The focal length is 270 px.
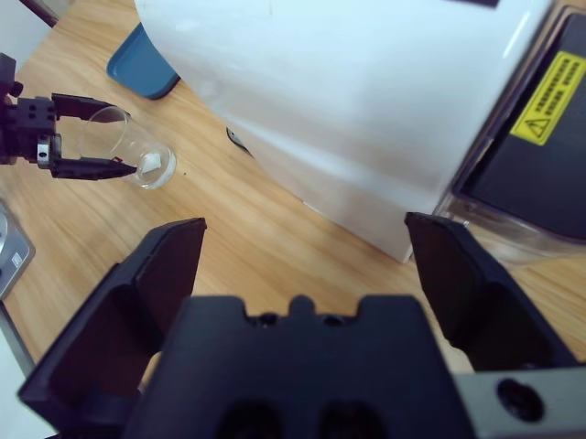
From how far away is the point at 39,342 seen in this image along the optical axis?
358mm

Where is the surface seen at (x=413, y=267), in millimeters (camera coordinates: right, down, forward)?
(106, 33, 256)

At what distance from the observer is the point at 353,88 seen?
0.319ft

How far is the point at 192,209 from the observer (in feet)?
1.129

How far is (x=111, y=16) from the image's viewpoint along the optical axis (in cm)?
51.5

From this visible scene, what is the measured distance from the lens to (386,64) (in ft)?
0.280

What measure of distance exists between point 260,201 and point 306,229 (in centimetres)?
6.7

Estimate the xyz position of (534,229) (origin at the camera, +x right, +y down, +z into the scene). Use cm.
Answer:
(8.2, -0.1, 9.4)

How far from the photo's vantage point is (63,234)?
0.399 m

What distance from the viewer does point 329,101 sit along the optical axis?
0.108m

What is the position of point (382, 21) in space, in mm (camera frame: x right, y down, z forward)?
(24, -63, 81)

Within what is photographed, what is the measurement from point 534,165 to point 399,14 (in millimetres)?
72

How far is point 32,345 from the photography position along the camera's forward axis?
36.0 cm

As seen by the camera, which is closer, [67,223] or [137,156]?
[137,156]

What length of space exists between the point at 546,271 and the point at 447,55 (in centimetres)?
23.9

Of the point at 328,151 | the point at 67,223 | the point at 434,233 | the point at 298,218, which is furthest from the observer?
the point at 67,223

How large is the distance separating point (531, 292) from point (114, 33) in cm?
73.7

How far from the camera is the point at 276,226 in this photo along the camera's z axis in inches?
12.02

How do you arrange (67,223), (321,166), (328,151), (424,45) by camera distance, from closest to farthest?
(424,45)
(328,151)
(321,166)
(67,223)

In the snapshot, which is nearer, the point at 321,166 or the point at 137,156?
the point at 321,166

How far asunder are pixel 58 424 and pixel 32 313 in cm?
47.2
